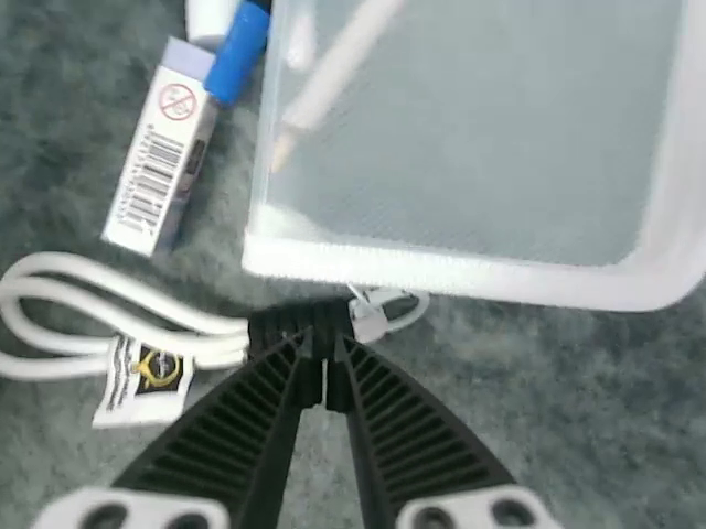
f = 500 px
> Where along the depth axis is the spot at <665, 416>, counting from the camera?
I'd estimate 147 mm.
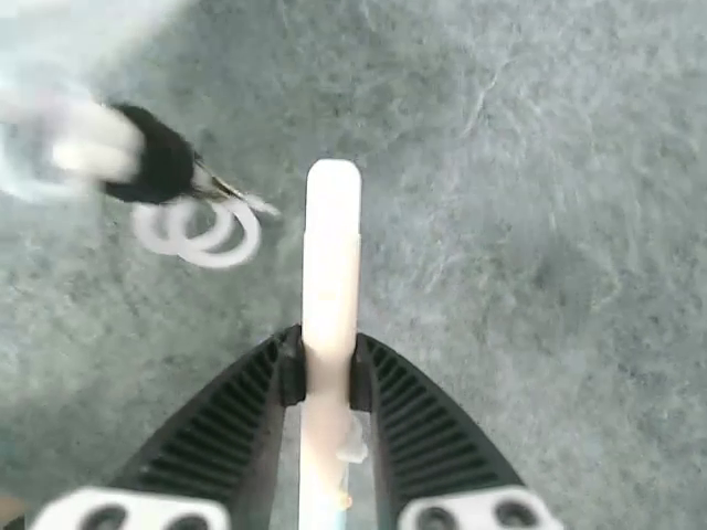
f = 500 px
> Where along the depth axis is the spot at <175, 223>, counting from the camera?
I'd estimate 227 mm.
